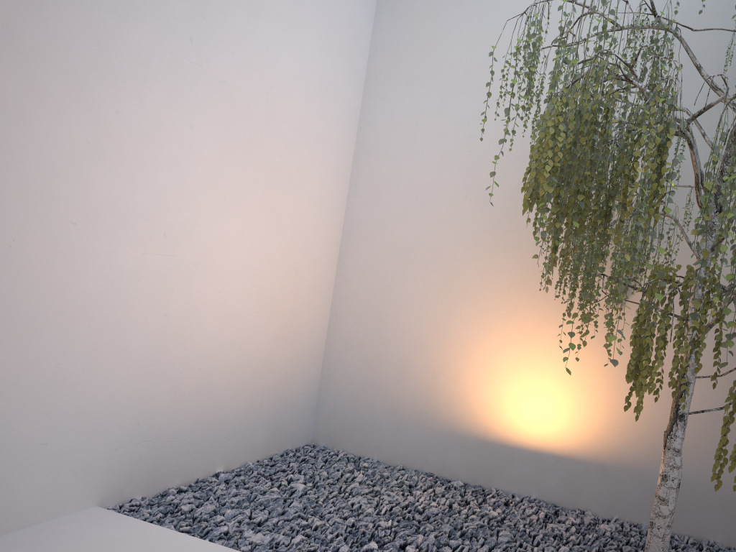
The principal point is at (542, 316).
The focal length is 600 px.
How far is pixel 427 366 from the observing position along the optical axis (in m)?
3.84

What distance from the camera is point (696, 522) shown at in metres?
3.38

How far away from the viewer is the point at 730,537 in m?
3.33

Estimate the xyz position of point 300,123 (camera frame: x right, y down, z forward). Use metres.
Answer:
(-1.38, -1.11, 3.46)

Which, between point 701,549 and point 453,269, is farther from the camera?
point 453,269

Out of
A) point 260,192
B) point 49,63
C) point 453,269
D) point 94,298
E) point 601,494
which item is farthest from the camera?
point 453,269

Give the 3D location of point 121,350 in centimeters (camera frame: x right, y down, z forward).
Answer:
(-182, 15, 264)

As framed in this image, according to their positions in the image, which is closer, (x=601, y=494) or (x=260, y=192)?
(x=260, y=192)

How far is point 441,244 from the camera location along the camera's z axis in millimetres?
3813

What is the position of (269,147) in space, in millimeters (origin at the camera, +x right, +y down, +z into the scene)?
(-1468, -915, 3267)

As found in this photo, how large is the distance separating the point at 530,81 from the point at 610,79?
2.07 ft

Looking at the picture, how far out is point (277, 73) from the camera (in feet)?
10.6

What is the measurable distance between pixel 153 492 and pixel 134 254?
3.83 feet

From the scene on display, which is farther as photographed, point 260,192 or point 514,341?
point 514,341

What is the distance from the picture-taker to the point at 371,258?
3.95 meters

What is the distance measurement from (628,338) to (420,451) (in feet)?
4.92

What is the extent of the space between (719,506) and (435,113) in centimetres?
292

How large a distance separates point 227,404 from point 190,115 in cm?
150

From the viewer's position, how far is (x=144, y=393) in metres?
2.78

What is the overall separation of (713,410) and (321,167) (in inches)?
106

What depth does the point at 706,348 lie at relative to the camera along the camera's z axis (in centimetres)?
337

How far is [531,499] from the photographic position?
11.8 ft

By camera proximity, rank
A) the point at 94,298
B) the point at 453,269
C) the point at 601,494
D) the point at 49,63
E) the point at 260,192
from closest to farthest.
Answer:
the point at 49,63, the point at 94,298, the point at 260,192, the point at 601,494, the point at 453,269
